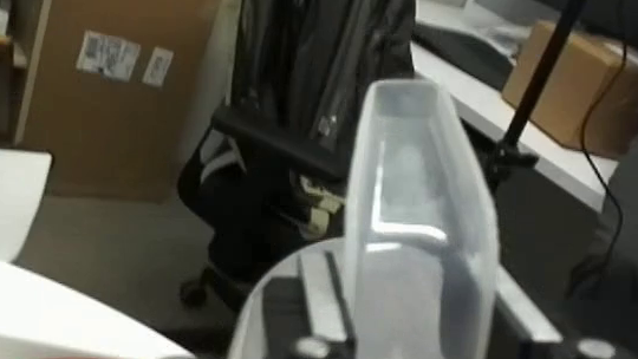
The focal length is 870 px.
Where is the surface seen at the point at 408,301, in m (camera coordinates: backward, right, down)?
(-0.161, 0.016, 0.023)

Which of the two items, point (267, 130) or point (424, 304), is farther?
point (267, 130)

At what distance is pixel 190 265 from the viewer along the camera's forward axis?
2326mm

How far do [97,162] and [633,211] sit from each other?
1.503m

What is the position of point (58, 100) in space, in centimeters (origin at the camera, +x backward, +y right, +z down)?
(-231.6, -71.1, -21.5)

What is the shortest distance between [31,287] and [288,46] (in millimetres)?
1066

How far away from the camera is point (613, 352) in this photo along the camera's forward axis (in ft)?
0.439

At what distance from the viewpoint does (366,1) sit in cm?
171.9

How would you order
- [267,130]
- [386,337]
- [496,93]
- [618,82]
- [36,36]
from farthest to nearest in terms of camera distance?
[36,36] > [496,93] > [618,82] > [267,130] > [386,337]

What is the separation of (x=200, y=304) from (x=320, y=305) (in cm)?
202.7

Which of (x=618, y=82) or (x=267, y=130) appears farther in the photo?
(x=618, y=82)

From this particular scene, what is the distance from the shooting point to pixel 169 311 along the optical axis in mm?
2077

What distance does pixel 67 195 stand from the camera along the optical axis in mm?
2445

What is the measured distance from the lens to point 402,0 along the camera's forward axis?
5.854 ft

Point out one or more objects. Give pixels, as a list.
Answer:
- clear jar (420, 279)

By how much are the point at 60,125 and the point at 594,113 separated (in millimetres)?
1403

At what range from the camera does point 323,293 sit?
149 mm

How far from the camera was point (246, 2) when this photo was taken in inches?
65.44
